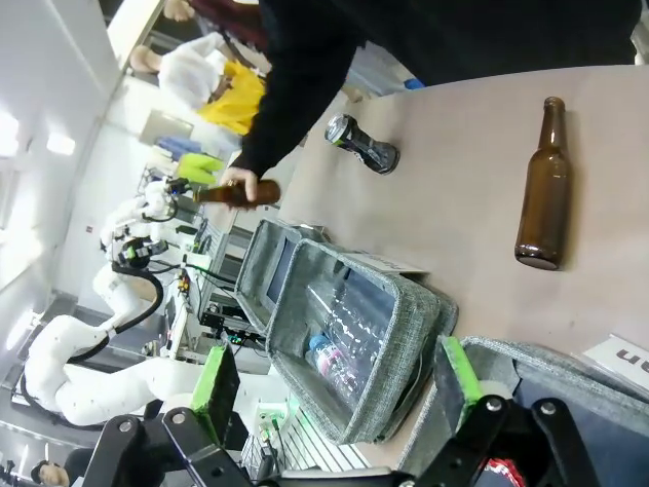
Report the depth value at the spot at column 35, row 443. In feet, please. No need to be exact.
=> Maybe 8 ft.
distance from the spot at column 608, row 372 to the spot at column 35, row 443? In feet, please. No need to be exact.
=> 13 ft or so.
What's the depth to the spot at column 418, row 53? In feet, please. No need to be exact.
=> That's 2 ft.
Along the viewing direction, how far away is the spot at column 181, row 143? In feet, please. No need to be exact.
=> The spot at column 181, row 143 sits about 17 ft away.
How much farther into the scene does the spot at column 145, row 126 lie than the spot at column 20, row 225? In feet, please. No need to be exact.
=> 7 ft behind.
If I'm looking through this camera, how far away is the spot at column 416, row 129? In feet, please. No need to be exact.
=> Somewhere near 2 ft.
